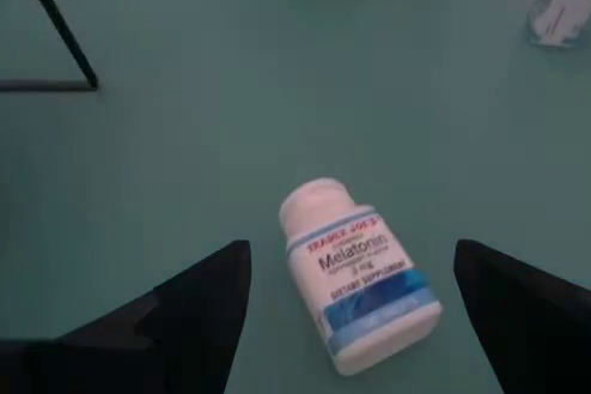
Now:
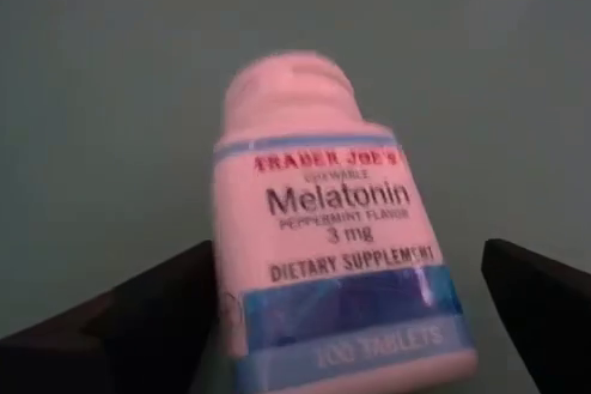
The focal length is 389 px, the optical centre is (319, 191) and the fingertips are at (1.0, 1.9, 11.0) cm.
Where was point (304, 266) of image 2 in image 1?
[345, 288]
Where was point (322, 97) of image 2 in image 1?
[330, 201]
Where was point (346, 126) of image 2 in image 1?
[347, 212]
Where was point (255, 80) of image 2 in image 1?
[294, 203]
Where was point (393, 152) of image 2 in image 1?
[373, 218]
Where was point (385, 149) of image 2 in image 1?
[369, 217]
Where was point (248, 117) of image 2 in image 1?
[297, 225]
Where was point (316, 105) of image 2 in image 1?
[329, 207]
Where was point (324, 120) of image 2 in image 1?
[335, 213]
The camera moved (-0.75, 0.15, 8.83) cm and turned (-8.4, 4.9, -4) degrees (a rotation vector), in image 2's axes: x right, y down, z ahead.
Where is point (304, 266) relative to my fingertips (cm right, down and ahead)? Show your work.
In image 1: (345, 288)
Lens distortion: small
With the camera's turn undone = (345, 288) rotated by (8.4, -4.9, 4) degrees = (307, 229)
Shift in y = 229 - 266 = -37 px
Pixels from centre = 229 - 191 = 38 px
Depth = (focal length × move down - pixels from centre × move ahead) / shift = (389 × 0.15 - 38 × 8.83) / (-37) = (58.35 - 335.54) / (-37) = -277.19 / (-37) = 7.5 cm
Right of the camera = (x - centre x) × depth / focal length = (304 - 319) × 7.5 / 389 = -0.3 cm
Down from the camera = (y - centre y) × depth / focal length = (266 - 191) × 7.5 / 389 = 1.4 cm
Offset = (right, down, depth) - fingertips = (-0.3, 1.4, 7.5) - (1.0, 1.9, 11.0) = (-1.3, -0.5, -3.5) cm
Between the fingers? maybe
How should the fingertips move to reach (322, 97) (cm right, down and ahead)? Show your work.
In image 1: (330, 201)
Lens distortion: small
With the camera's turn undone = (330, 201) rotated by (8.4, -4.9, 4) degrees = (298, 143)
Shift in y = 143 - 97 = 46 px
Pixels from centre = 143 - 191 = -48 px
Depth = (focal length × move down - pixels from centre × move ahead) / shift = (389 × 0.15 - (-48) × 8.83) / 46 = (58.35 - (-423.84)) / 46 = 482.19 / 46 = 10.5 cm
Right of the camera = (x - centre x) × depth / focal length = (322 - 319) × 10.5 / 389 = 0.1 cm
Down from the camera = (y - centre y) × depth / focal length = (97 - 191) × 10.5 / 389 = -2.5 cm
Offset = (right, down, depth) - fingertips = (0.1, -2.5, 10.5) - (1.0, 1.9, 11.0) = (-0.9, -4.4, -0.5) cm
Between the fingers? no
